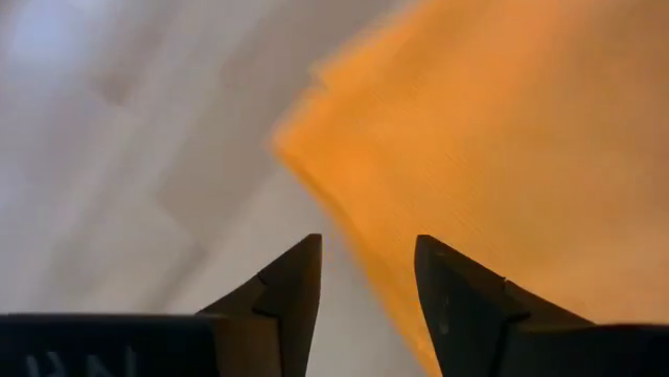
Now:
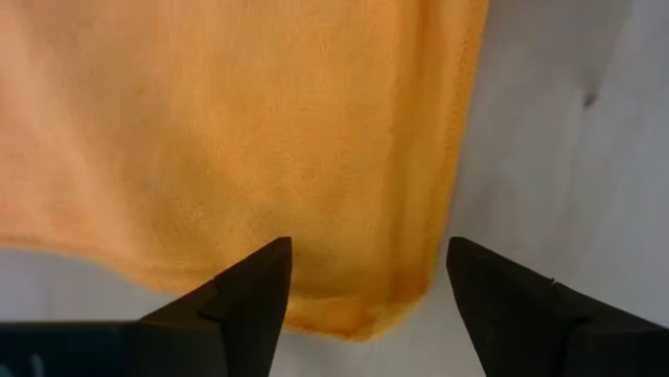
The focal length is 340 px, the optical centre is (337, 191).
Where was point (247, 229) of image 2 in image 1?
out of view
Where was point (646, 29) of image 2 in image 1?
out of view
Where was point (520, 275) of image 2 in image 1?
on the gripper
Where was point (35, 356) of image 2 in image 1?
on the gripper
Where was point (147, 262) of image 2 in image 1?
out of view
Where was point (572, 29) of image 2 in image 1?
out of view
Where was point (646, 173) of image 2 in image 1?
out of view
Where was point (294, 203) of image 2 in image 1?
out of view
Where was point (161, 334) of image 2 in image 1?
on the gripper
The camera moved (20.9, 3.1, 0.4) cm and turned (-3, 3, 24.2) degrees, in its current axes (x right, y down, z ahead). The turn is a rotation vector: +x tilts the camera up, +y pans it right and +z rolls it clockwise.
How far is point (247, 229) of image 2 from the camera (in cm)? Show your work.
Match in image 1: out of view, so can't triangulate
Estimated depth ≈ 12.8 cm
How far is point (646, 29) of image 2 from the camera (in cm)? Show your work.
Match in image 1: out of view, so can't triangulate
Estimated depth ≈ 10.1 cm
